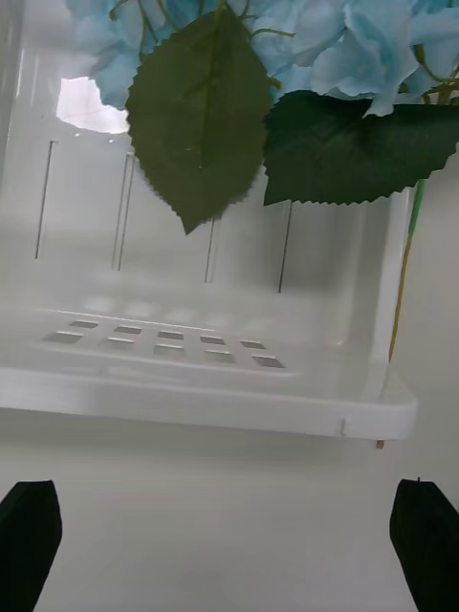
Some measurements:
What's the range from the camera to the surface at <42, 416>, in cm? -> It's roughly 24.8 cm from the lens.
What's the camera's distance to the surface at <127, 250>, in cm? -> Somewhere near 24.2 cm.
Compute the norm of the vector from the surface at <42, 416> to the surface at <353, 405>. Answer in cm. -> Close to 20.2 cm.
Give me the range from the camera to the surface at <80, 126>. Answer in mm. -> The depth is 236 mm.
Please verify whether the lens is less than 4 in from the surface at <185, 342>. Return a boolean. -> false
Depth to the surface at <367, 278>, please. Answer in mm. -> Somewhere near 251 mm.
